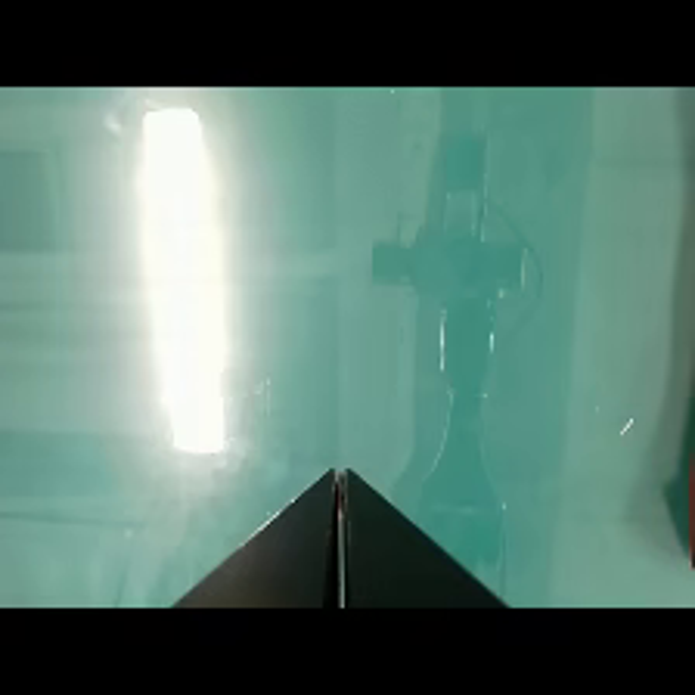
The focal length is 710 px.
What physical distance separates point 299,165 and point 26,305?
0.562 feet

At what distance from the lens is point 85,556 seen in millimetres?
434

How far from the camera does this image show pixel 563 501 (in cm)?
38.2

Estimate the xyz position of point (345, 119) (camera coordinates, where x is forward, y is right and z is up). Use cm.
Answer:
(34.8, 2.2, 13.1)

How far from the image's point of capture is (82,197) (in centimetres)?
37.8

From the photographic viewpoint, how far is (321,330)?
0.378 m

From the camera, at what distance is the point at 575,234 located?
13.63 inches

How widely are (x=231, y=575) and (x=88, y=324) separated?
0.311m

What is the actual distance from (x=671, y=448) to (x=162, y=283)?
0.280 m

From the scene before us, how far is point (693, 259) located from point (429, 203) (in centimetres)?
12.8

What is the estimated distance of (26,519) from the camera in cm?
43.0

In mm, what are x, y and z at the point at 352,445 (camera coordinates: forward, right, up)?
(390, 28, -32)

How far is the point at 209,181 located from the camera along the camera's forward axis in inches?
14.40

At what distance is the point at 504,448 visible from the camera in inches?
14.93

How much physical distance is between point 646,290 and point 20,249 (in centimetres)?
32.7

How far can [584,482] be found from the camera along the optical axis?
378 mm

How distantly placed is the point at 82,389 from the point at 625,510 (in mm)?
305

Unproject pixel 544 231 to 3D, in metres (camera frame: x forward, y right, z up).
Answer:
(0.348, 0.119, 0.076)
